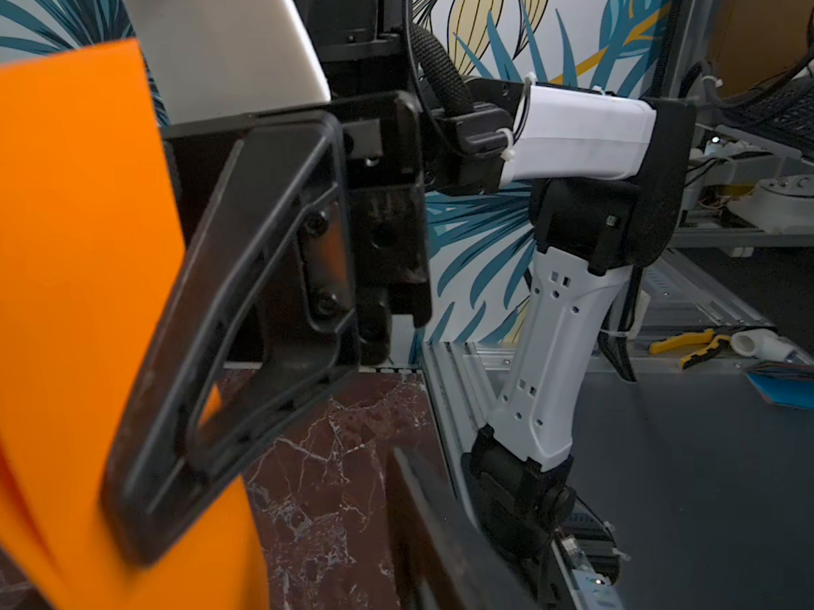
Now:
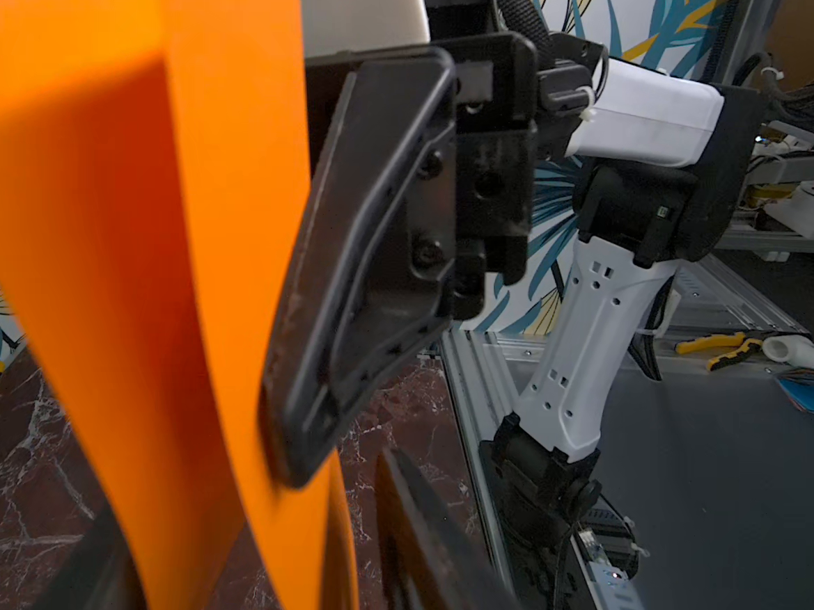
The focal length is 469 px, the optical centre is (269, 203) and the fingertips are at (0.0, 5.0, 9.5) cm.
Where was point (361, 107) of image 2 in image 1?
[241, 176]
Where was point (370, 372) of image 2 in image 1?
[254, 433]
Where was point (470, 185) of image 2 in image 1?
[368, 236]
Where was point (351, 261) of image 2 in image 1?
[214, 332]
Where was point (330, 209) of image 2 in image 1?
[197, 281]
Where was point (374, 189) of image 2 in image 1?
[242, 258]
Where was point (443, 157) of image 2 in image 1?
[329, 216]
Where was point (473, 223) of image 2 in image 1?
[374, 272]
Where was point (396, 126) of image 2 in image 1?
[271, 194]
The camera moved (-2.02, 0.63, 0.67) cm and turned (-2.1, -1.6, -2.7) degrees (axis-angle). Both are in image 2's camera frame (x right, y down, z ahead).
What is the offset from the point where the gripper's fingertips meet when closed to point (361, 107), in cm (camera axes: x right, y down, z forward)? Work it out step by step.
Same point in image 1: (241, 176)
Lens distortion: small
Without the rotation = (241, 176) rotated by (2.1, 1.6, 2.7) degrees = (256, 158)
Parallax in x = 256 - 361 = -105 px
Pixels from centre = 256 - 269 = -13 px
Depth = (focal length * move right - pixels from centre * move ahead) / parallax = (469 * (-2.02) - (-13) * 0.67) / (-105) = (-947.38 - (-8.71)) / (-105) = -938.67 / (-105) = 8.9 cm
Right of the camera = (x - centre x) * depth / focal length = (361 - 269) * 8.9 / 469 = 1.7 cm
Down from the camera = (y - centre y) * depth / focal length = (107 - 203) * 8.9 / 469 = -1.8 cm
From the fingertips = (right, down, depth) - fingertips = (1.7, -1.8, 8.9) - (0.0, 5.0, 9.5) = (1.7, -6.8, -0.6) cm
Between the fingers? no
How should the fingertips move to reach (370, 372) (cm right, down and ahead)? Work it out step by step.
Same point in image 1: (254, 433)
Lens distortion: small
Without the rotation = (254, 433) rotated by (2.1, 1.6, 2.7) degrees = (257, 411)
Parallax in x = 257 - 370 = -113 px
Pixels from centre = 257 - 269 = -12 px
Depth = (focal length * move right - pixels from centre * move ahead) / parallax = (469 * (-2.02) - (-12) * 0.67) / (-113) = (-947.38 - (-8.04)) / (-113) = -939.34 / (-113) = 8.3 cm
Right of the camera ≈ 1.8 cm
Down from the camera ≈ 2.8 cm
From the fingertips = (right, down, depth) - fingertips = (1.8, 2.8, 8.3) - (0.0, 5.0, 9.5) = (1.8, -2.2, -1.2) cm
Between the fingers? no
